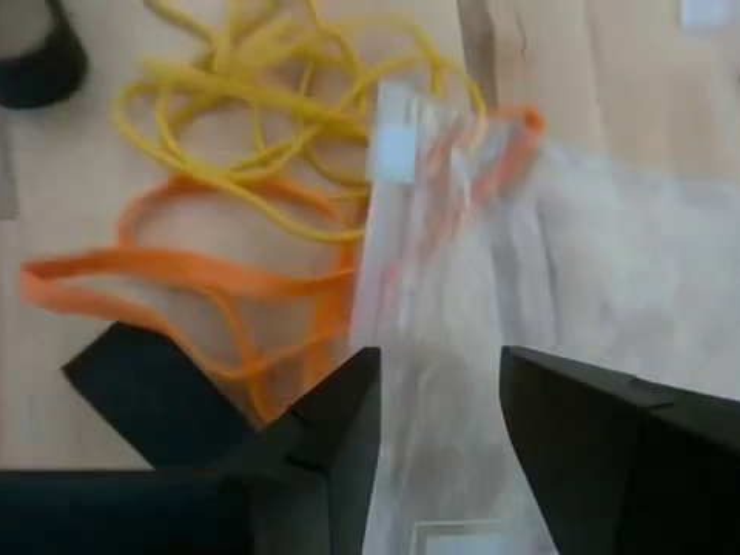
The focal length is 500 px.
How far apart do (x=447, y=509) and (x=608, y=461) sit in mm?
72

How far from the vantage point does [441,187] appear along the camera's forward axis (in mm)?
138

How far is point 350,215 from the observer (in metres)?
0.131

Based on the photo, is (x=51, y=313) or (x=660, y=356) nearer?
(x=51, y=313)

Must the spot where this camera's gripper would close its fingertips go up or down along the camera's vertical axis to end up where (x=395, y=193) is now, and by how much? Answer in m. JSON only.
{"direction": "up", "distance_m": 0.042}

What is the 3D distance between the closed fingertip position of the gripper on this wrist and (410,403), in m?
0.023

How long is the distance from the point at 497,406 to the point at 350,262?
2.14 inches

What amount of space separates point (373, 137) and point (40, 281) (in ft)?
0.285

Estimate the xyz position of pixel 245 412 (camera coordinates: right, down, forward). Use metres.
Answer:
(-0.029, 0.031, 0.116)

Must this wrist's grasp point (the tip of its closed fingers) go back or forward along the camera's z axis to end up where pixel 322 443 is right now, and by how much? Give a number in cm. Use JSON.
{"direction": "back", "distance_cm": 4.5}

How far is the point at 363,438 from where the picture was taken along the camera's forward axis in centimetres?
7.7

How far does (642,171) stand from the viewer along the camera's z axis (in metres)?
0.151

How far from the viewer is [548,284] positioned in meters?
0.139

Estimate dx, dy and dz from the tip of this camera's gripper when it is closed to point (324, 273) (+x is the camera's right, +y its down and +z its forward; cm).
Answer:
(-2.7, -2.0, 1.9)

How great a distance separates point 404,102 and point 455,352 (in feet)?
0.231

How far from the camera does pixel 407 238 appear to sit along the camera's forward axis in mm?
133

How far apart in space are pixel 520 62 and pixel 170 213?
4.31 inches

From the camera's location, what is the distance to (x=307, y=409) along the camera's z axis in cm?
7.3

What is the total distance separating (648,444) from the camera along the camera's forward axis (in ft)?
0.187

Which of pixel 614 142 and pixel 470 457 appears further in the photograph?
pixel 614 142

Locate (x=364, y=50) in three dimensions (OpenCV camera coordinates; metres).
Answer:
(-0.001, -0.064, 0.140)

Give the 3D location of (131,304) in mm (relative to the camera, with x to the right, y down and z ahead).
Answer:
(-55, 6, 117)

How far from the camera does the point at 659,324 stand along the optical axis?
144 mm

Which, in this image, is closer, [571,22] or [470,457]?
[470,457]
